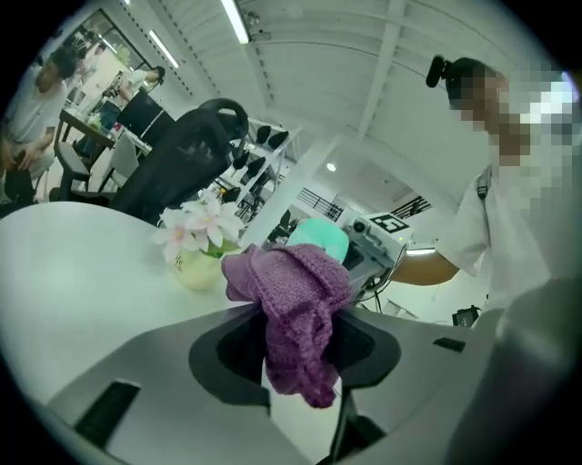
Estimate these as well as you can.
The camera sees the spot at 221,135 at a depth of 0.4 meters.
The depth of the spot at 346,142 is 1.9 meters.
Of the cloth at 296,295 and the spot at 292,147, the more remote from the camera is the spot at 292,147.
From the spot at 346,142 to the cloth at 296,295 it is 2.5 meters.
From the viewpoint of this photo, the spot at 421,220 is 2.5 meters away.
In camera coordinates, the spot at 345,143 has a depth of 1.9 meters.
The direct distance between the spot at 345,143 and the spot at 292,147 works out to 1.0 meters.
